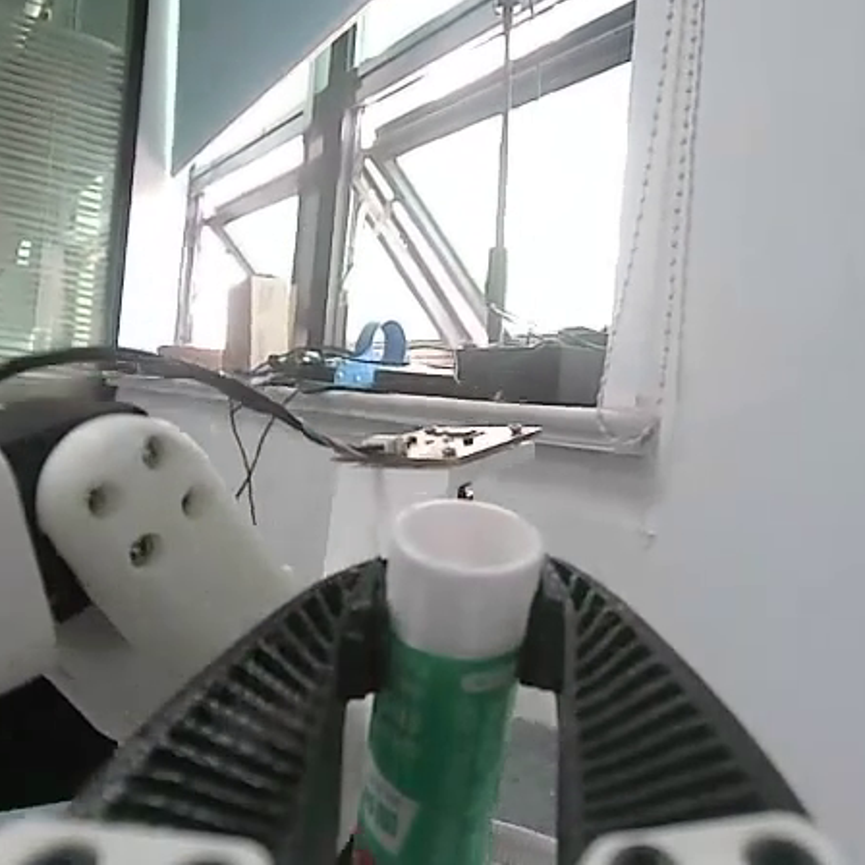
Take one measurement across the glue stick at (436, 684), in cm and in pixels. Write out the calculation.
True span ≈ 1.8 cm
Opposite edges: (386, 679), (513, 693)
Span in the image = √((513 - 386)² + (693 - 679)²) = 128 px
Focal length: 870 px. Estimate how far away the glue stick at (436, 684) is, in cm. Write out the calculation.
Distance = focal length · true span / span in the image = 870 · 1.8 / 128 = 12.2 cm
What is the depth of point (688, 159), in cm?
65.4
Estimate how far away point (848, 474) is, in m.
0.524
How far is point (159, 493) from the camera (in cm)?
16.8
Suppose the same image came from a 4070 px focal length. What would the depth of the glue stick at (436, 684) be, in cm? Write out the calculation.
Distance = focal length · true span / span in the image = 4070 · 1.8 / 128 = 57.2 cm
